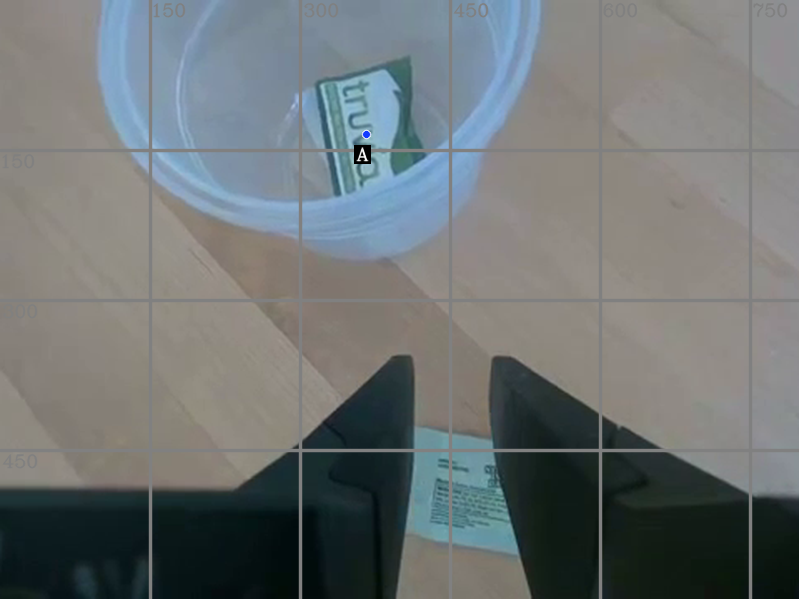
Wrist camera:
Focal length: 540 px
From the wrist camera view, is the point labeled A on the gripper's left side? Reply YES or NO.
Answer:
YES.
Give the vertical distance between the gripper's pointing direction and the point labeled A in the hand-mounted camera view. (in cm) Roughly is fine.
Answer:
4 up
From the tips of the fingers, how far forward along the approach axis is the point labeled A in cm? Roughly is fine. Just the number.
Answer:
12
